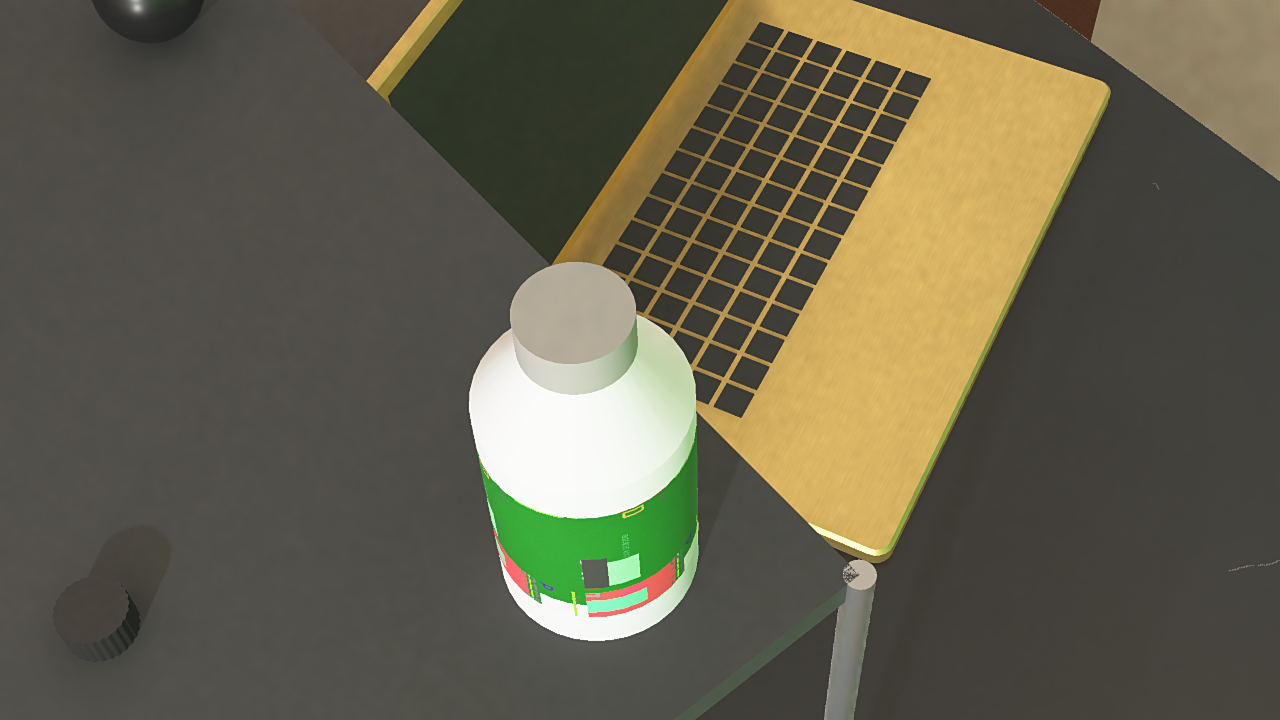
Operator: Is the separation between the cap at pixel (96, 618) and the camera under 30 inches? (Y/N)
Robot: Y
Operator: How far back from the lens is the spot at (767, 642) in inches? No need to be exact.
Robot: 19 inches
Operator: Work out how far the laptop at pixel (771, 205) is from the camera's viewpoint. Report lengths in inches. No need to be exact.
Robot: 39 inches
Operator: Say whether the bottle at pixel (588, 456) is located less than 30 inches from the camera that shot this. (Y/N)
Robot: Y
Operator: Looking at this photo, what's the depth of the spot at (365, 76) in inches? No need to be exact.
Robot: 42 inches
